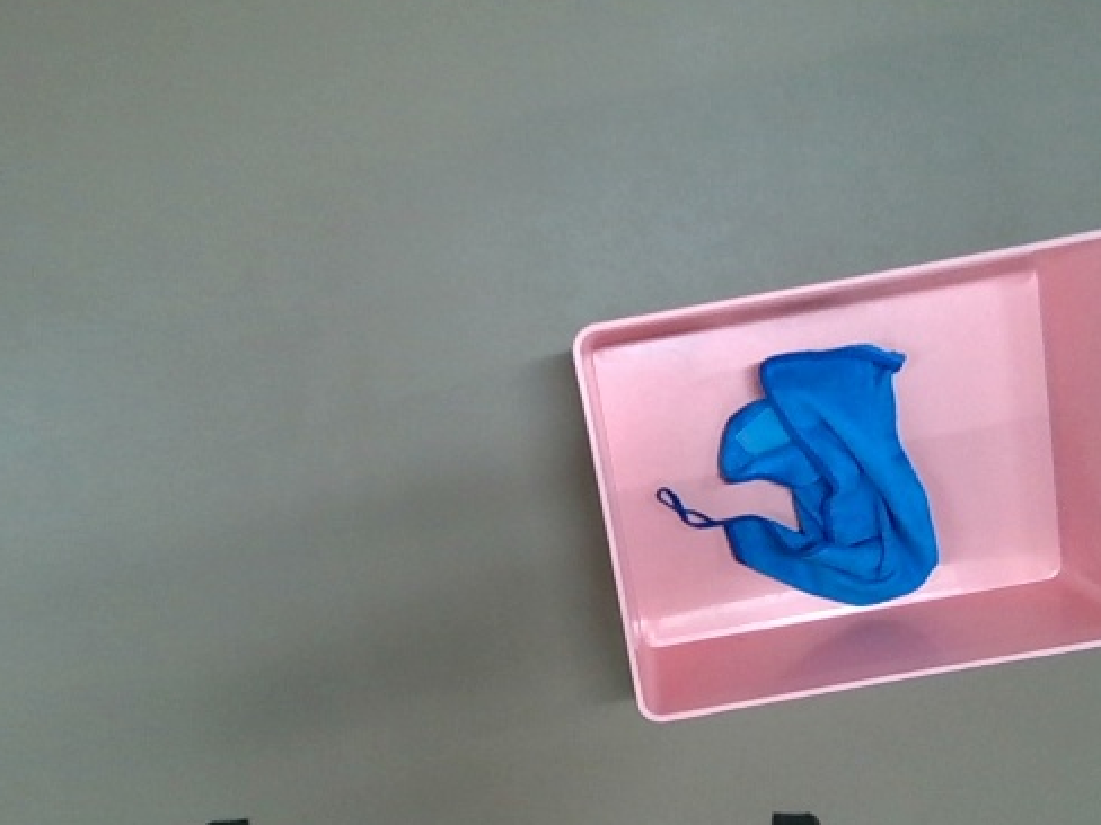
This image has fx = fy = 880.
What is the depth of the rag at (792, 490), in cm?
59.4
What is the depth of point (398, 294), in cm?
58.1
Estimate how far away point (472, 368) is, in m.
0.59
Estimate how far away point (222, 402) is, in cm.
59.7
